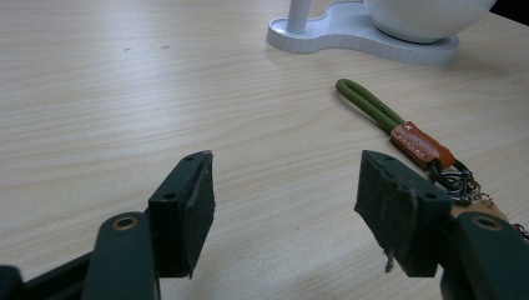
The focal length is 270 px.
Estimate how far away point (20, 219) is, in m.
0.120
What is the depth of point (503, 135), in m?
0.219
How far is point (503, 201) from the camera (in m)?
0.166
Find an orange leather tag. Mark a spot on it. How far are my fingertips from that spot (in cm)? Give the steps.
Where the fingertips would meet: pixel (287, 168), depth ~ 11.4 cm
Orange leather tag: pixel (419, 145), depth ~ 17.6 cm
Ahead = object depth - fingertip depth = 17.6 - 11.4 = 6.2 cm
Right of the fingertips ~ 9.2 cm
Down from the fingertips ~ -1.0 cm
Total distance = sqrt(ahead**2 + right**2 + down**2) = sqrt(6.2**2 + 9.2**2 + (-1.0)**2) = 11.1 cm
